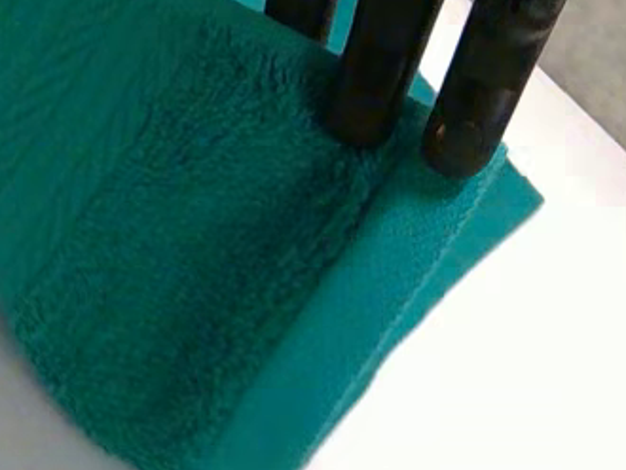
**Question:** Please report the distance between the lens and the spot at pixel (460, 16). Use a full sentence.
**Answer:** In camera coordinates, the spot at pixel (460, 16) has a depth of 59.8 centimeters.

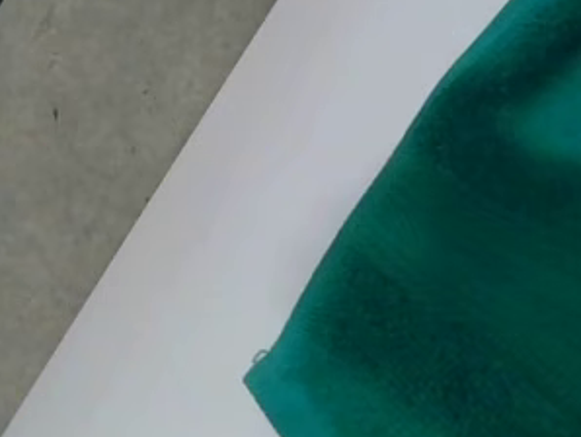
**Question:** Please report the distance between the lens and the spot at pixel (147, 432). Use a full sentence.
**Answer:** In camera coordinates, the spot at pixel (147, 432) has a depth of 39.4 centimeters.

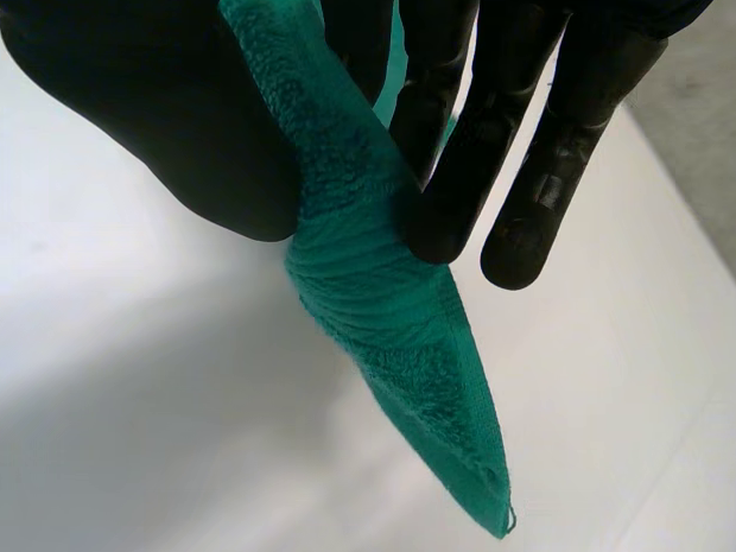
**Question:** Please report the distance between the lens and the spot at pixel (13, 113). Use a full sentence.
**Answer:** In camera coordinates, the spot at pixel (13, 113) has a depth of 24.5 centimeters.

